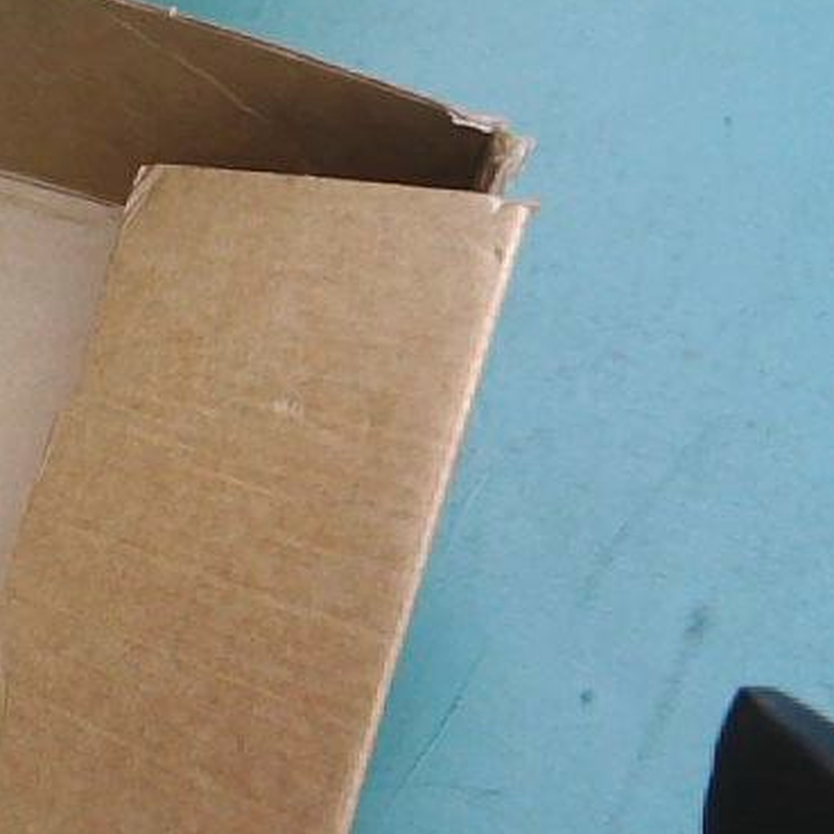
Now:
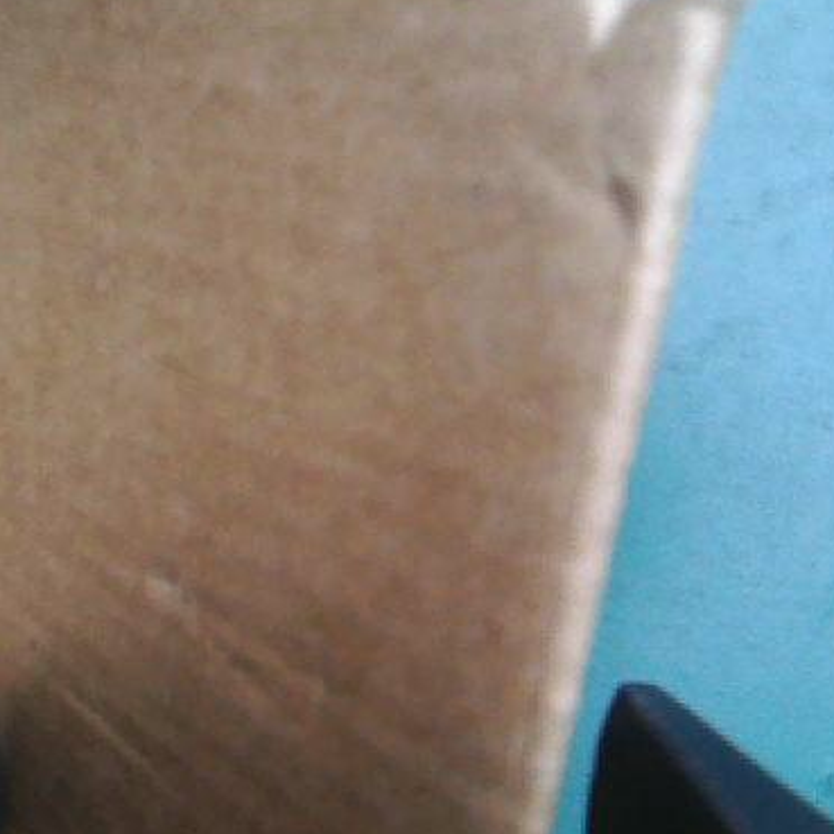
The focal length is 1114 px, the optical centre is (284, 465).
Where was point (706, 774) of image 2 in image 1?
on the gripper
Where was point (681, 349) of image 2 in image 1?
[515, 439]
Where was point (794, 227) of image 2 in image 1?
[573, 385]
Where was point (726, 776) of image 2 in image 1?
on the gripper
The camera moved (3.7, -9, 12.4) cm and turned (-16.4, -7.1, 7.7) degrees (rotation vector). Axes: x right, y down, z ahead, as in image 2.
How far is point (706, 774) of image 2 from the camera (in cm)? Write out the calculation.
In image 1: it moves with the camera, so can't triangulate
Depth ≈ 9.8 cm
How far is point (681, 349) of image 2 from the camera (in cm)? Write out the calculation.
In image 1: (515, 439)
Lens distortion: small
Without the rotation = (515, 439) rotated by (16.4, 7.1, -7.7) degrees = (652, 58)
Parallax in y = 58 - 349 = -291 px
Pixels from centre = 58 - 465 = -407 px
Depth = (focal length * move down - pixels from centre * move ahead) / parallax = (1114 * (-9) - (-407) * 12.4) / (-291) = (-10026 - (-5046.8)) / (-291) = -4979.2 / (-291) = 17.1 cm
